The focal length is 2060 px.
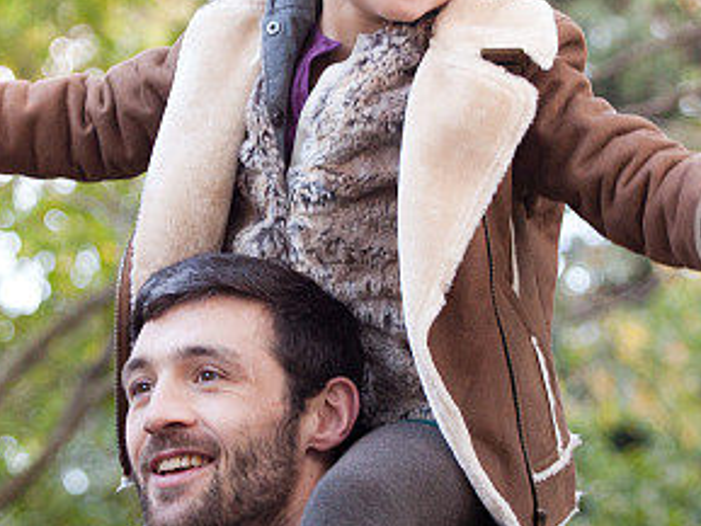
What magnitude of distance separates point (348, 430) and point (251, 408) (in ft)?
0.48

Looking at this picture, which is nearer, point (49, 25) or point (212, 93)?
point (212, 93)

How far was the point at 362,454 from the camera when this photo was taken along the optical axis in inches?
91.4

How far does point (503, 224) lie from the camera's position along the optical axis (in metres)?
2.47

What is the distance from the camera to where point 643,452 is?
10.8 m

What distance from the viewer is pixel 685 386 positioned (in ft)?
35.9

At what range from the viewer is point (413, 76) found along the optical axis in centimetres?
242

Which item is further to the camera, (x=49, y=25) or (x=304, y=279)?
(x=49, y=25)

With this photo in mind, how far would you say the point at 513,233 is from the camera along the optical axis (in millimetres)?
2501

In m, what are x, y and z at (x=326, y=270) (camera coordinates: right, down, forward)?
(-0.03, 0.01, 2.50)

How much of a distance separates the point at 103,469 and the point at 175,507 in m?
6.13

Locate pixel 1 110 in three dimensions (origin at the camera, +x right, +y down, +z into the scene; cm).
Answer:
(-43, -19, 251)

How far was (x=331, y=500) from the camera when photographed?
225 centimetres

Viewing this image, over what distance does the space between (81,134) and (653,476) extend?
26.9ft

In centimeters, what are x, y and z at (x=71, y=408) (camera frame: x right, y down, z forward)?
(-87, 46, 643)

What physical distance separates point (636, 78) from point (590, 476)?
2984mm

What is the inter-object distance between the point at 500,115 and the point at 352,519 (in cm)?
49

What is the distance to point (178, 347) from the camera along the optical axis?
7.87 ft

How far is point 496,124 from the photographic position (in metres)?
2.35

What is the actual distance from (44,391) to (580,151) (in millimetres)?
5361

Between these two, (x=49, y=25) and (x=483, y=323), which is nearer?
(x=483, y=323)
